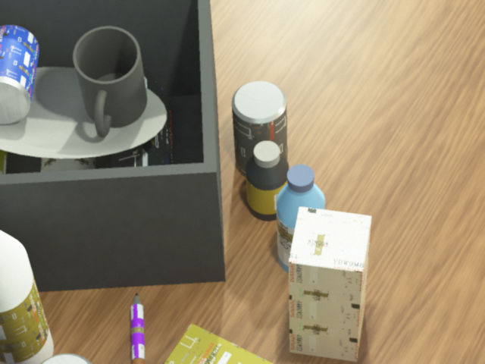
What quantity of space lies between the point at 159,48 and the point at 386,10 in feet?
1.138

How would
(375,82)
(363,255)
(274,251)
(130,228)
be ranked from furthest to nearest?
1. (375,82)
2. (274,251)
3. (130,228)
4. (363,255)

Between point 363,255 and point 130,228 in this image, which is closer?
point 363,255

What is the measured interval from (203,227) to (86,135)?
0.181m

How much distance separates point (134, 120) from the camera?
1613 millimetres

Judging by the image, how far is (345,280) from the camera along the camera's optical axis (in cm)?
142.7

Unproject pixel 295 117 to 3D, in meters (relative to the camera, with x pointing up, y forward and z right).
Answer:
(0.084, 1.774, 0.069)

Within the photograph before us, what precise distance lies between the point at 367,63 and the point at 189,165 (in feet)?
1.475

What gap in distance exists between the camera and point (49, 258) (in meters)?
1.574

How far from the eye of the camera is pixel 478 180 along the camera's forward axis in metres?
1.706

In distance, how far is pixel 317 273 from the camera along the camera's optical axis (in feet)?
4.674

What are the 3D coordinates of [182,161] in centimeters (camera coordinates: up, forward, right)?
(2.6, 173.5, -7.6)

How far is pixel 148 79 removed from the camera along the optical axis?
1.712 metres

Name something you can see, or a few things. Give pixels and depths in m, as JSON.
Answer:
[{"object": "marker", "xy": [137, 331], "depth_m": 1.579}, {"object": "bottle", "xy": [265, 180], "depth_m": 1.617}]

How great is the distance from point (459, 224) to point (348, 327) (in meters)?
0.246

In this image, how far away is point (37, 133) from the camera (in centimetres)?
158.2

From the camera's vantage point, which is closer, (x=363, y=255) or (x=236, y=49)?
(x=363, y=255)

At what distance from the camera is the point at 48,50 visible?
1714 mm
